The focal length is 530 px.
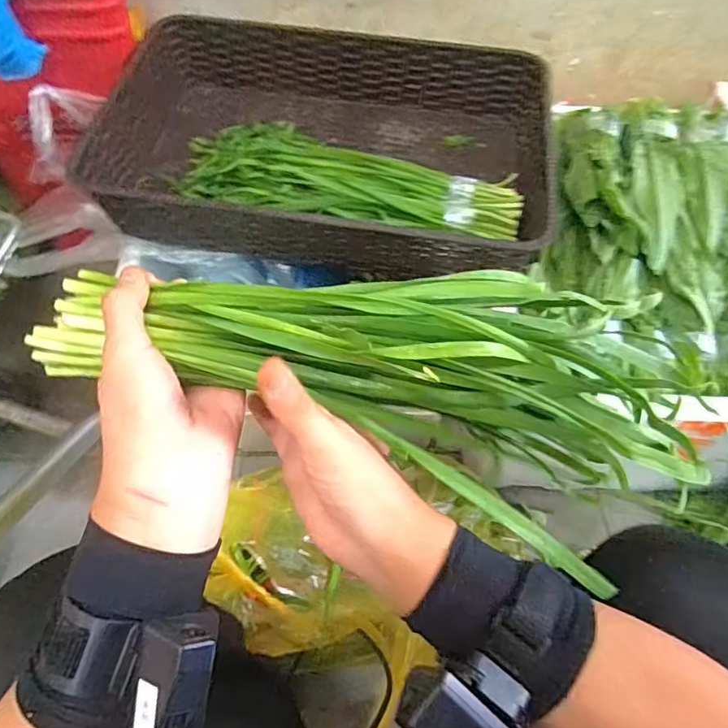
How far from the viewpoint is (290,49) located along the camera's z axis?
0.796 m

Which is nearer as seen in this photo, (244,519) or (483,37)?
(244,519)

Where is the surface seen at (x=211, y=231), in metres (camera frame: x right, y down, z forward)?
(-0.193, -0.167, 0.672)

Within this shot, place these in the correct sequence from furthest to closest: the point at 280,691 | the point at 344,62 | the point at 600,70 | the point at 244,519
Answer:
the point at 600,70
the point at 344,62
the point at 244,519
the point at 280,691

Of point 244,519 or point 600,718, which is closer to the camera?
point 600,718

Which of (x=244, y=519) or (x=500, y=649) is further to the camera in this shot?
(x=244, y=519)

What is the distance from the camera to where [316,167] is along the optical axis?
2.327 feet

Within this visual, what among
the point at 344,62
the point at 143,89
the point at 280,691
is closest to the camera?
the point at 280,691

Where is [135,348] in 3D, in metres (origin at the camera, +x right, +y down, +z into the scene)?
(-0.121, -0.008, 0.280)

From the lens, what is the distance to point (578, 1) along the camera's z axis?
816 millimetres

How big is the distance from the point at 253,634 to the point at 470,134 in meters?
0.751

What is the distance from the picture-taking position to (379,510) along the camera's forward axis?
284 millimetres

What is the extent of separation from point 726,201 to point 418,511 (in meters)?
0.713

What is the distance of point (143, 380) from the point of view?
0.273 m

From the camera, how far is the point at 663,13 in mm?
843

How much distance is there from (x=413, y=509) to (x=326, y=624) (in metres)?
0.365

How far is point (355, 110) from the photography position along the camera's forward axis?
0.828 metres

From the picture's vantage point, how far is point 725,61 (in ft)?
2.963

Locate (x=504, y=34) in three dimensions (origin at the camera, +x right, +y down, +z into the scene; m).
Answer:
(0.220, -0.516, 0.834)

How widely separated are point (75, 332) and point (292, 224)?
369 millimetres

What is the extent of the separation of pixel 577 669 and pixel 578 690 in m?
0.010

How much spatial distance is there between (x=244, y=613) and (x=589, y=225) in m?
0.620

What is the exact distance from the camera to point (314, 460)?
280 mm
